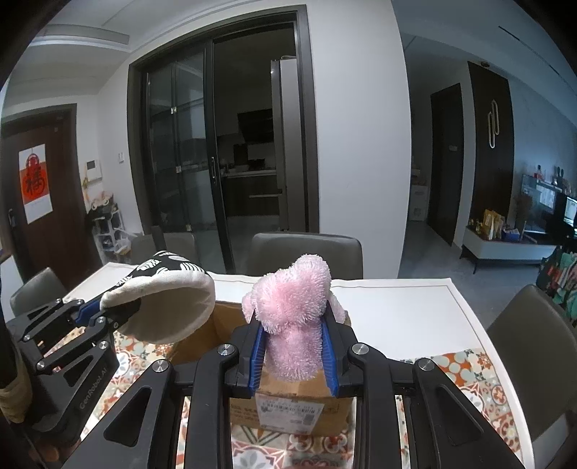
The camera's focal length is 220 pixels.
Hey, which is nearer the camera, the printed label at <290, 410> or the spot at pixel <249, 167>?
Of the printed label at <290, 410> and the spot at pixel <249, 167>, the lower depth value goes to the printed label at <290, 410>.
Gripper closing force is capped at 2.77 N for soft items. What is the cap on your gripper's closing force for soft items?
2.77 N
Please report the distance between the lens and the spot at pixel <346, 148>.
Measured from the camera, the spot at pixel <346, 148> is 1184 mm away.
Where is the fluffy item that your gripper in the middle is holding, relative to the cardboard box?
above the box
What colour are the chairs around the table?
The chairs are dark grey.
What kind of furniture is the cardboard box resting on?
a table
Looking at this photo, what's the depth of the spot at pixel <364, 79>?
The spot at pixel <364, 79> is at a depth of 970 mm.
